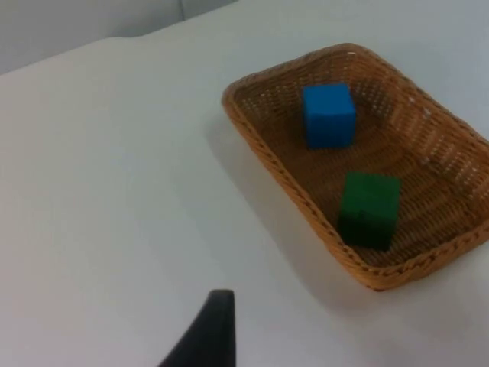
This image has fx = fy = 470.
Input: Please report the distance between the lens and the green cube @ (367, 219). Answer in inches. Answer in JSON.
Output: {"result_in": 16.2}
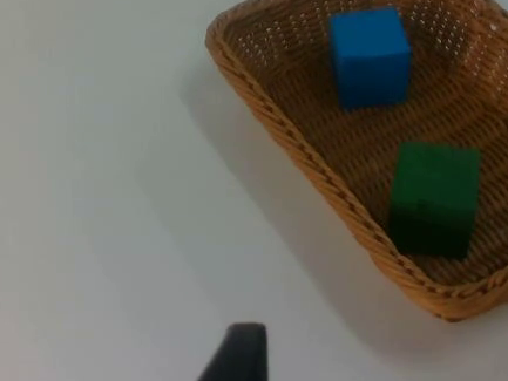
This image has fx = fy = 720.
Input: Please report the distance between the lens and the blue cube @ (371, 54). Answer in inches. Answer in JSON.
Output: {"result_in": 19.6}
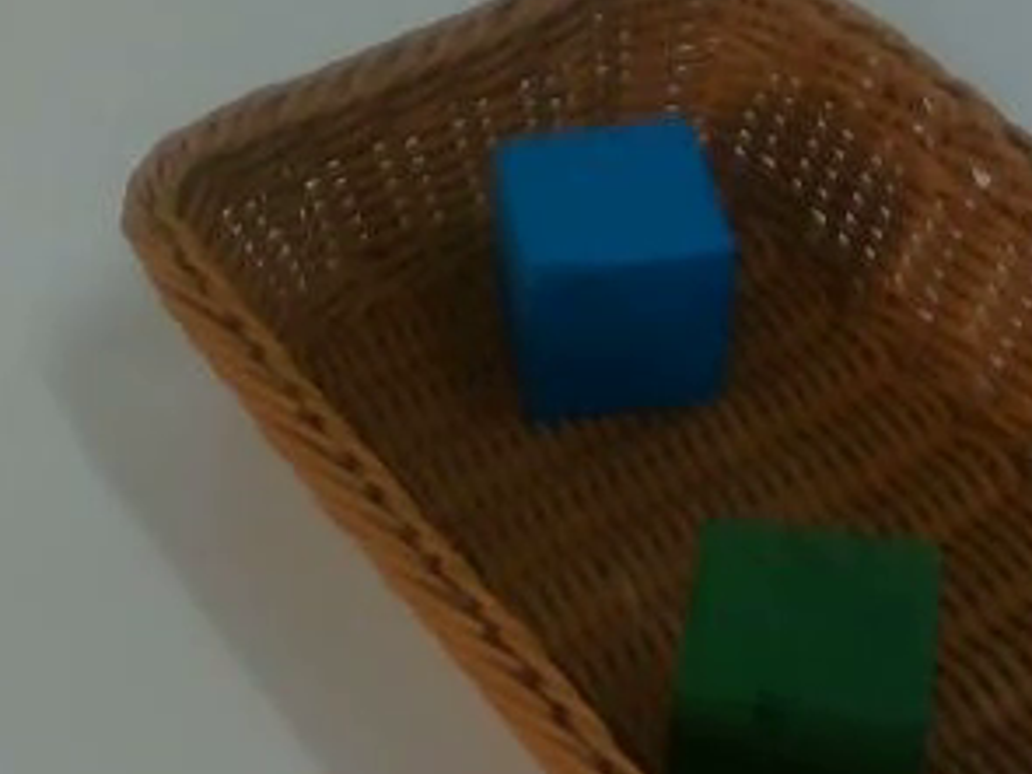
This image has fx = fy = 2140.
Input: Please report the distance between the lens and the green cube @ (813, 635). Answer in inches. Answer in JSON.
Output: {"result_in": 16.6}
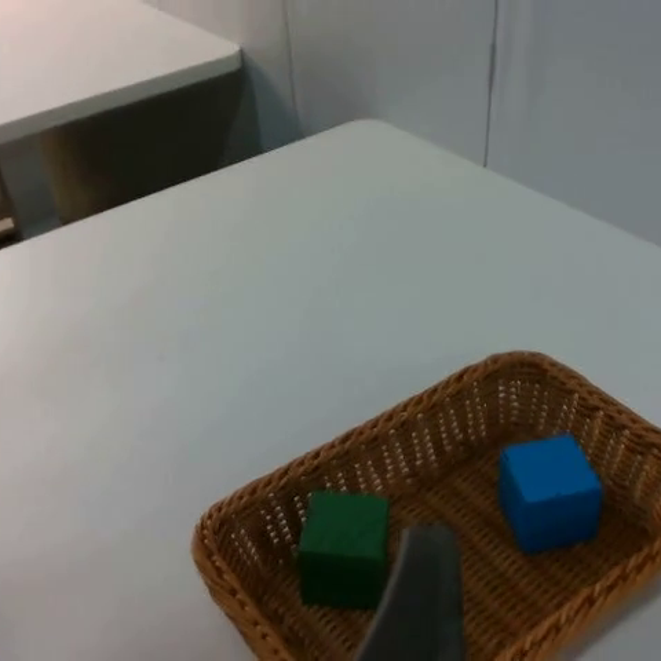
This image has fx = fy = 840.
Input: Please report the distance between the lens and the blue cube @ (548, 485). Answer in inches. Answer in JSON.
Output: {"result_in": 20.5}
